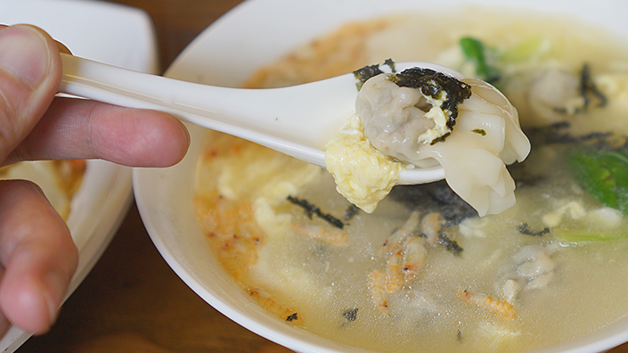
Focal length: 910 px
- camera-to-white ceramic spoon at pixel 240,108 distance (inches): 10.5
